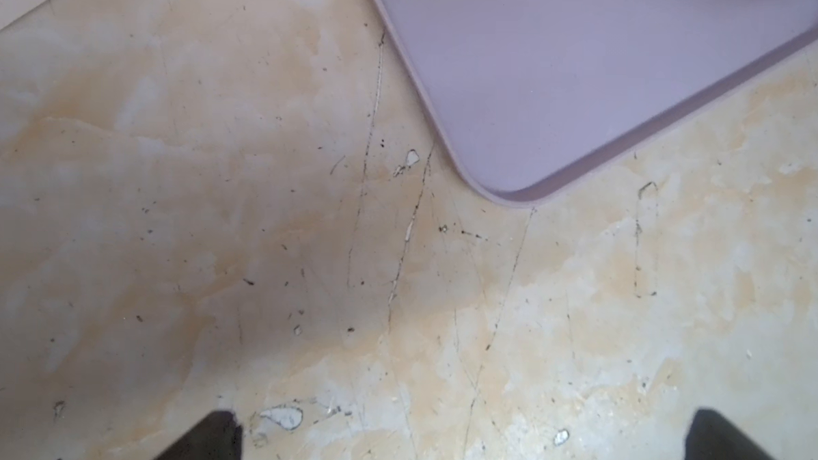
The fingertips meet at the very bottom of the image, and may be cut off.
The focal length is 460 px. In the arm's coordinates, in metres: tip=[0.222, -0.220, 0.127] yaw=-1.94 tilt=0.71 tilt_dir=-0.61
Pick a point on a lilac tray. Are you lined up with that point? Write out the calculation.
Lilac tray: at (596, 32)
Spot straight below the gripper: (404, 357)
Offset right in the picture: about 0.101 m
Offset up in the picture: about 0.156 m
Picture right, in the arm's axes = (cos(yaw), sin(yaw)) = (cos(-1.94), sin(-1.94)) = (-0.361, -0.933)
Picture up, in the arm's axes = (-sin(yaw), cos(yaw)) = (0.933, -0.361)
Move = offset right * picture right + offset up * picture up = 0.101 * (-0.361, -0.933) + 0.156 * (0.933, -0.361) = (0.109, -0.151) m
New position = tip + move = (0.222, -0.220) + (0.109, -0.151) = (0.331, -0.371) m
Distance to move = sqrt(0.109^2 + (-0.151)^2) = 0.186 m
Lined up (within 0.02 m)? 0.186 >= 0.02, so no
